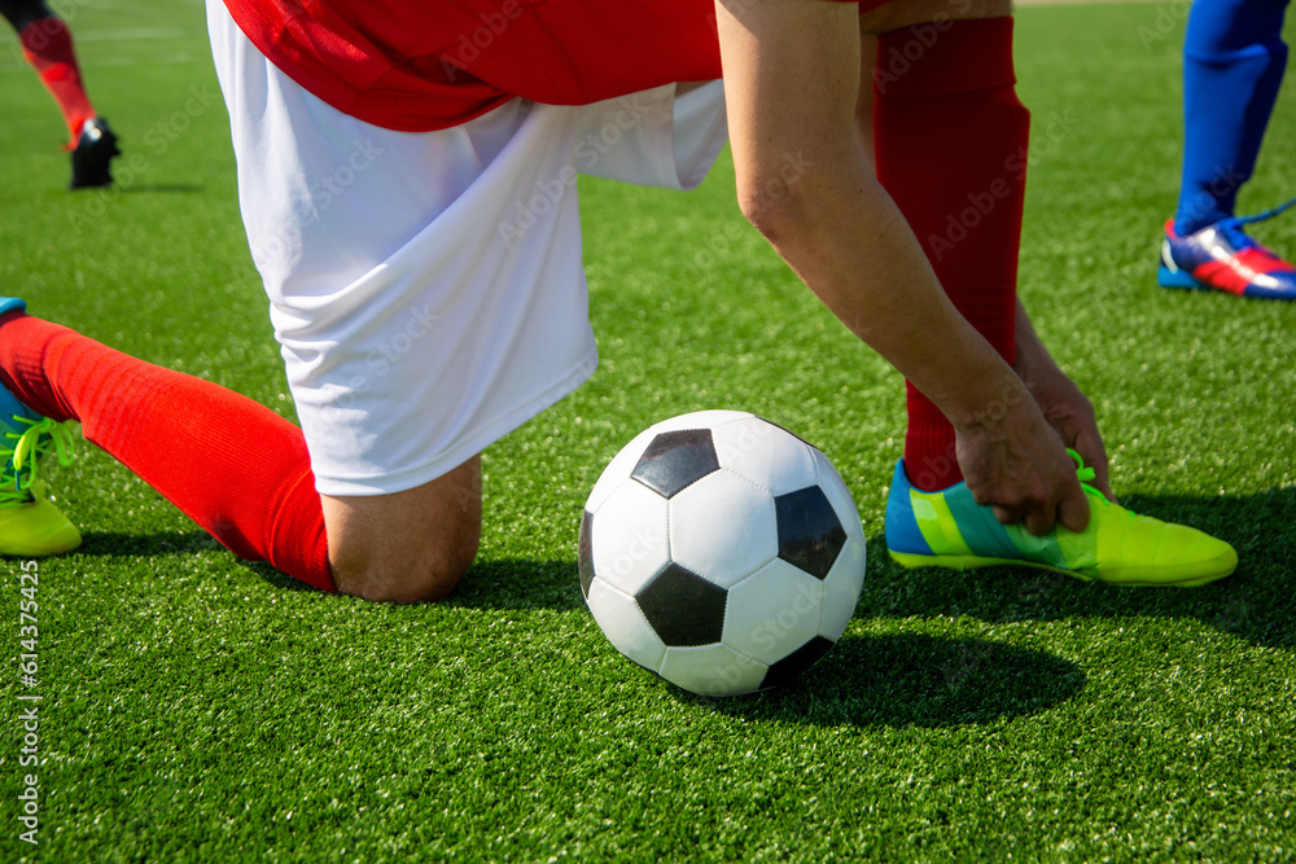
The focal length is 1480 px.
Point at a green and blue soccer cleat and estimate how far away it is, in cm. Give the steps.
Position in the image: (1058, 548)
Edges: (887, 520), (1237, 561)
Size in pixels = √((1237 - 887)² + (561 - 520)²) = 352 px
Actual size ≈ 29.3 cm
Depth = focal length × actual size / size in pixels = 1480 × 29.3 / 352 = 123.2 cm
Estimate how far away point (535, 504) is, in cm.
143.0
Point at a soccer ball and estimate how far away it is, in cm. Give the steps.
Position in the image: (722, 553)
Edges: (608, 468), (836, 639)
Size in pixels = √((836 - 608)² + (639 - 468)²) = 285 px
Actual size ≈ 21.0 cm
Depth = focal length × actual size / size in pixels = 1480 × 21.0 / 285 = 109.1 cm
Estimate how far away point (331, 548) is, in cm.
124.5
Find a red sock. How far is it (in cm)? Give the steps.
Position in the image: (955, 189)
Edges: (951, 22), (955, 481)
Size in pixels = √((955 - 951)² + (481 - 22)²) = 459 px
Actual size ≈ 39.3 cm
Depth = focal length × actual size / size in pixels = 1480 × 39.3 / 459 = 126.7 cm
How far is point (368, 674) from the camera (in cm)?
115.9
